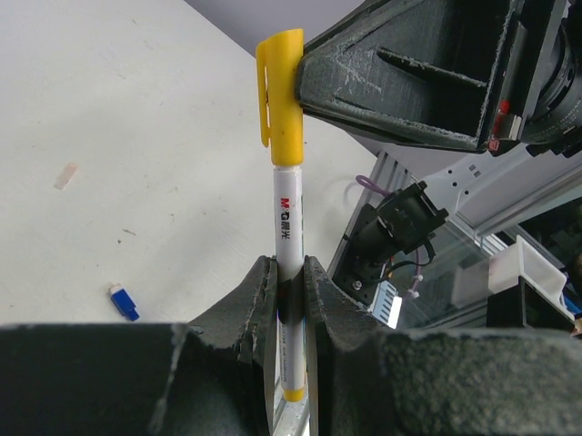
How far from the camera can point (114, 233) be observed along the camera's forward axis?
1.283ft

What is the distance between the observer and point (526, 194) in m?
0.739

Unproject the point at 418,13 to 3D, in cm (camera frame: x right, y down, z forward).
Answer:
(4.5, -7.4, 12.6)

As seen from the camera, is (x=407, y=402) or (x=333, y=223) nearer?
(x=407, y=402)

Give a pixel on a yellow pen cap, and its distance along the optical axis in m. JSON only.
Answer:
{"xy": [280, 100], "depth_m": 0.113}

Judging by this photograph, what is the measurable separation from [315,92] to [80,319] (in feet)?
1.082

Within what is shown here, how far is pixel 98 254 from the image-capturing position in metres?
0.371

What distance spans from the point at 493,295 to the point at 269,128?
71.3cm

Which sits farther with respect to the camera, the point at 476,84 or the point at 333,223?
the point at 333,223

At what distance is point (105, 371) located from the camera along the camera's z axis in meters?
0.031

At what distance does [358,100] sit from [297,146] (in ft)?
0.085

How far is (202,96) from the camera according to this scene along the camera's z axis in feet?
1.925

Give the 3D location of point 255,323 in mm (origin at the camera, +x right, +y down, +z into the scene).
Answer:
(-8, 23, 79)

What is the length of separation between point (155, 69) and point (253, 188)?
0.835ft

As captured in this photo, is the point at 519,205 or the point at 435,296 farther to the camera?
the point at 519,205

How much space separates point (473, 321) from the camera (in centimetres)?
66.4

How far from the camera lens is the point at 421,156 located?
77.8 centimetres

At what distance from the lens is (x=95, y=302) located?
0.346 m
